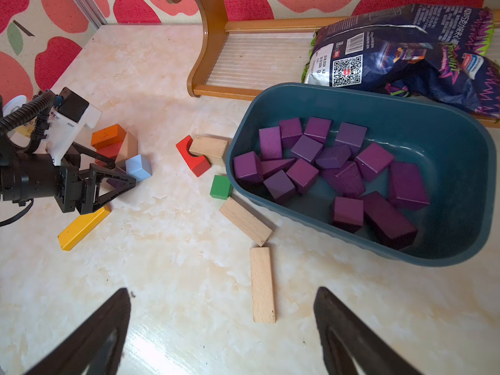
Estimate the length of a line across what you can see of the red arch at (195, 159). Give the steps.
Physical size ≈ 6.3 cm
Opposite edges: (181, 140), (204, 172)
Size in pixels = sqrt((204 - 181)^2 + (172 - 140)^2) = 39 px
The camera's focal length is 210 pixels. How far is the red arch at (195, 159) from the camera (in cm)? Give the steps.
Depth = focal length * physical size / size in pixels = 210 * 6.3 / 39 = 33.9 cm
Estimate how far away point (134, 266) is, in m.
0.314
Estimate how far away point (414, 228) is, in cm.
21.9
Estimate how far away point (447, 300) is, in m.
0.210
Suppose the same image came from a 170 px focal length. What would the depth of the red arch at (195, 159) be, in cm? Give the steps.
Depth = focal length * physical size / size in pixels = 170 * 6.3 / 39 = 27.5 cm
